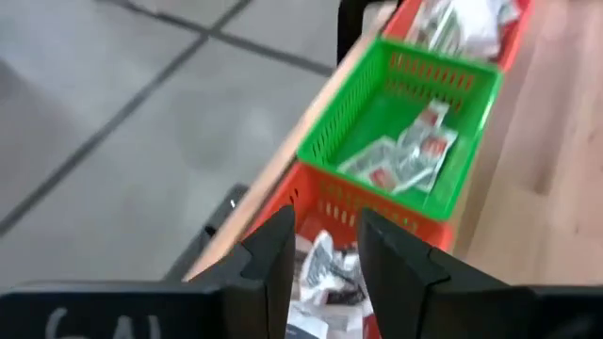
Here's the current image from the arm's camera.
- forward reach from the jaw tips to the orange basket near (399, 26): 237 mm
- the orange basket near (399, 26) sideways correction: right 84 mm
- the green basket near (402, 75) left/right of gripper: right
